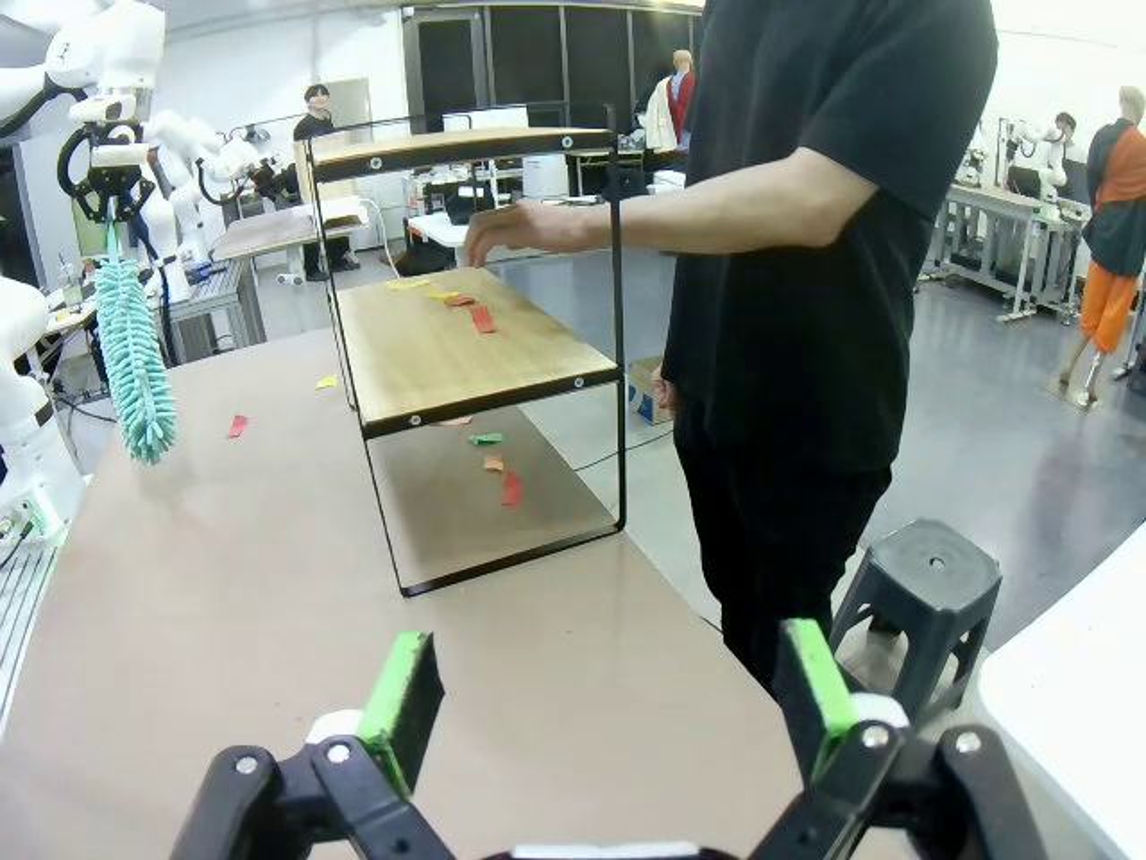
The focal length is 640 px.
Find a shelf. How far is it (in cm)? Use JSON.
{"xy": [470, 359], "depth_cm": 53.6}
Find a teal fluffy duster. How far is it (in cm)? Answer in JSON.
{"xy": [135, 368], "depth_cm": 64.5}
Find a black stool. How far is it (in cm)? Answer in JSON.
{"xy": [932, 574], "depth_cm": 106.9}
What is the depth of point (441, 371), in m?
0.519
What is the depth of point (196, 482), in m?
0.691
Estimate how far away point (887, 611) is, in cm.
110.1
